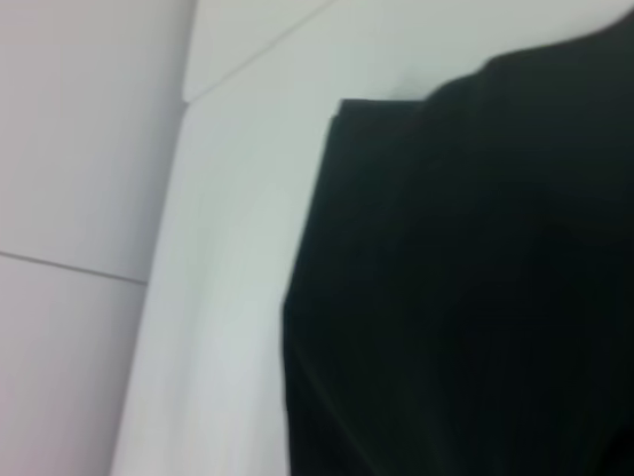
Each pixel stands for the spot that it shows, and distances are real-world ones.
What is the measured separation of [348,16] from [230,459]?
33.6cm

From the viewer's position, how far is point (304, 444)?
1.330ft

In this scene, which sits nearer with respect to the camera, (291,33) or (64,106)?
(291,33)

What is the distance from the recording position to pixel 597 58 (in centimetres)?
29.4

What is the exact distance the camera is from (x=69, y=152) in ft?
2.64

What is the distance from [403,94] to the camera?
1.392 feet

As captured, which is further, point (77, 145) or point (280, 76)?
point (77, 145)

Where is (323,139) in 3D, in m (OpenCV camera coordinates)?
(0.005, -0.071, 0.499)

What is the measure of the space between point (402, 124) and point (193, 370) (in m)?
0.33

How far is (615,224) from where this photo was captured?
0.27 meters

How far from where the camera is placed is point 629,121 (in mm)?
270

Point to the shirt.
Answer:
[504,292]

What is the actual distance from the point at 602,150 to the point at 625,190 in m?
0.02

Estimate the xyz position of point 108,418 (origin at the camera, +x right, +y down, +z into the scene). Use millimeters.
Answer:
(-242, 210, 816)

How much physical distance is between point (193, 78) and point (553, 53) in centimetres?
55.8

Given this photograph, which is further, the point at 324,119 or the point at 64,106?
the point at 64,106

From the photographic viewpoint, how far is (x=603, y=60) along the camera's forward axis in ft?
0.95

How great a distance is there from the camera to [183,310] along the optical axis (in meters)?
0.67
